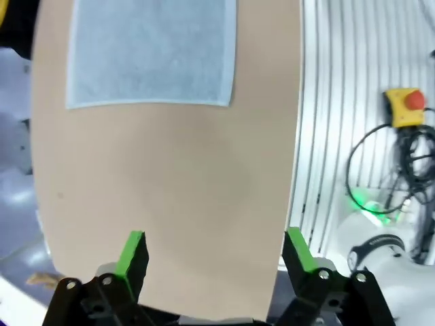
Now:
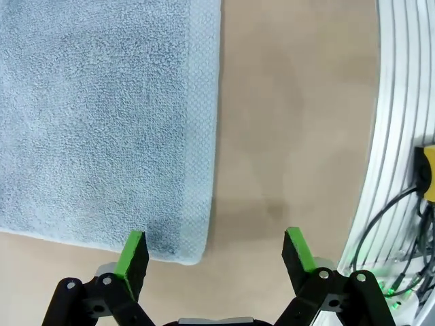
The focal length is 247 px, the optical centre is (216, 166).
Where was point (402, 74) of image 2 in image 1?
[362, 45]
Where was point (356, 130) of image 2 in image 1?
[293, 52]
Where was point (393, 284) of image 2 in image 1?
[385, 206]
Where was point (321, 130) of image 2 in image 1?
[277, 52]
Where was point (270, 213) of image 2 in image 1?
[259, 85]
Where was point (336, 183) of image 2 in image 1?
[287, 73]
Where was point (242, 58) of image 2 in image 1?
[245, 29]
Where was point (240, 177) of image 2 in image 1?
[246, 69]
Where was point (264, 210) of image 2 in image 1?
[256, 83]
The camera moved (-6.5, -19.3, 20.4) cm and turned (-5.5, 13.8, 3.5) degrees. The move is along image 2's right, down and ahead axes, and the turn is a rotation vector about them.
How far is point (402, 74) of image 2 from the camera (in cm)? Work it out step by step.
Match in image 1: (362, 45)
Lens distortion: too large to triangulate
Estimated depth: about 25.5 cm
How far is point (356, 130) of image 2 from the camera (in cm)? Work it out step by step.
Match in image 1: (293, 52)
Lens distortion: too large to triangulate
Estimated depth: about 13.9 cm
